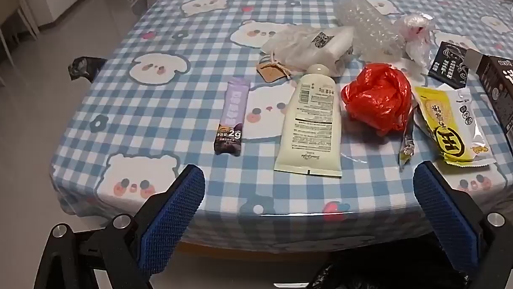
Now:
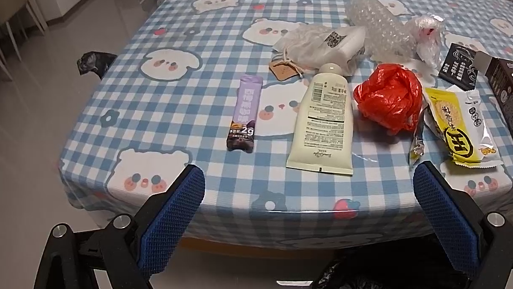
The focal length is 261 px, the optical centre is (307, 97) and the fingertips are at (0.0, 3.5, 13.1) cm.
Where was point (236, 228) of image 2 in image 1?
[226, 232]
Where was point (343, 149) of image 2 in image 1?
[331, 151]
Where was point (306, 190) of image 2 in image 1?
[295, 193]
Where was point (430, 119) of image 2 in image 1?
[420, 119]
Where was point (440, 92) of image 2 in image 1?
[431, 91]
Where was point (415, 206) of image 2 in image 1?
[406, 207]
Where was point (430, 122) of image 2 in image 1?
[420, 122]
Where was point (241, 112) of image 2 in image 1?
[228, 115]
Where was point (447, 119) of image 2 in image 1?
[437, 118]
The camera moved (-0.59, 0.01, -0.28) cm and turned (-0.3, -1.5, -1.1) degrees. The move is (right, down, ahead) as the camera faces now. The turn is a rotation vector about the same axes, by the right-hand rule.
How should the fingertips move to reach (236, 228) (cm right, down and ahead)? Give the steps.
Match in image 1: (226, 232)
Lens distortion: too large to triangulate
Depth ≈ 23.3 cm
Right of the camera ≈ -7.3 cm
Down from the camera ≈ 13.4 cm
From the fingertips = (right, down, depth) − fingertips = (-7.3, 13.4, 23.3) − (0.0, 3.5, 13.1) = (-7.3, 9.9, 10.2) cm
Between the fingers? no
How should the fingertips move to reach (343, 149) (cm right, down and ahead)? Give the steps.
Match in image 1: (331, 151)
Lens distortion: small
With the camera's turn undone = (331, 151) rotated by (0.3, 1.5, 1.1) degrees = (337, 150)
Disparity in x = 337 − 343 = -6 px, too small to triangulate
Depth ≈ 24.2 cm
Right of the camera ≈ 3.4 cm
Down from the camera ≈ 5.0 cm
From the fingertips = (right, down, depth) − fingertips = (3.4, 5.0, 24.2) − (0.0, 3.5, 13.1) = (3.4, 1.5, 11.1) cm
Between the fingers? no
